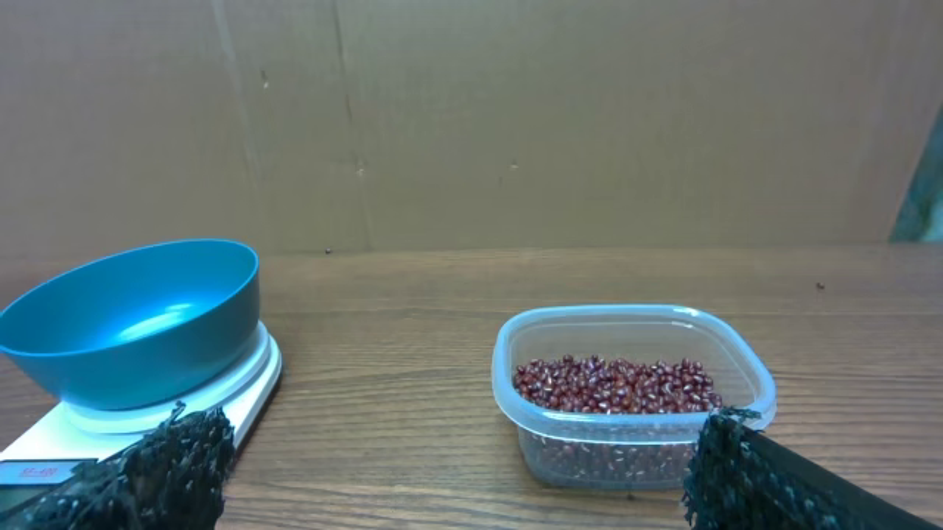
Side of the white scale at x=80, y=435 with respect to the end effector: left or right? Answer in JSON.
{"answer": "left"}
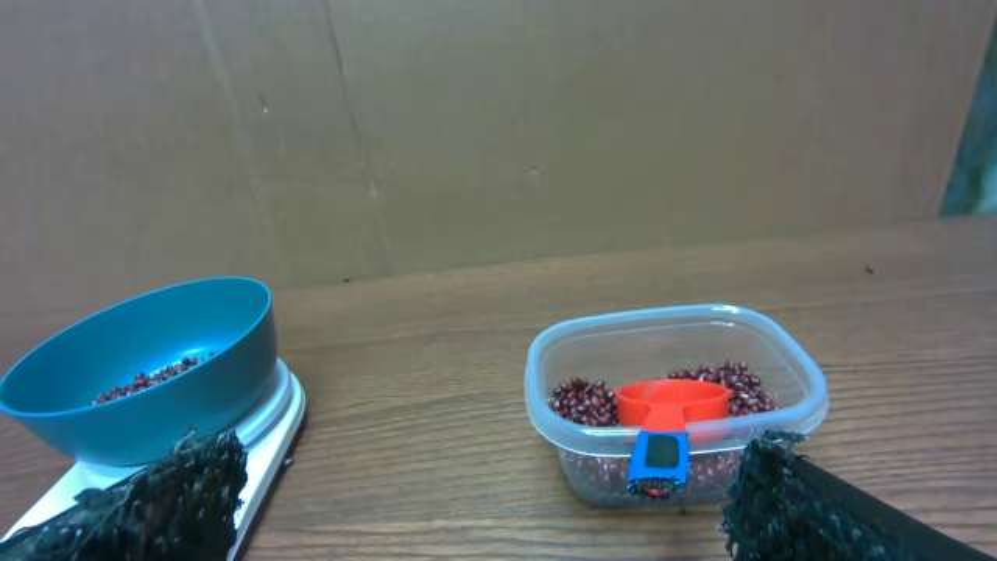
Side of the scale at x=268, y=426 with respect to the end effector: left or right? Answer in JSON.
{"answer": "left"}
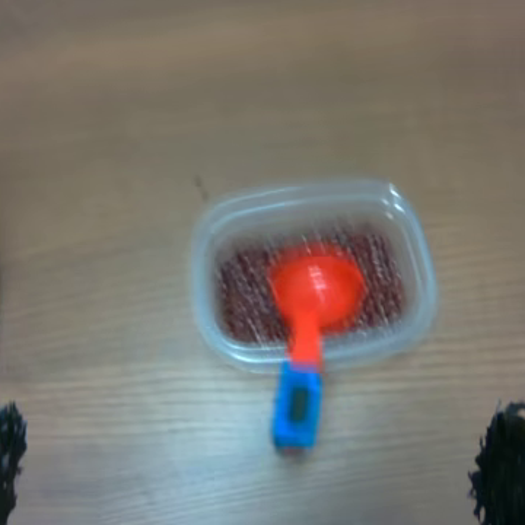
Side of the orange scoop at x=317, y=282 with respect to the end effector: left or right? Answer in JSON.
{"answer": "right"}
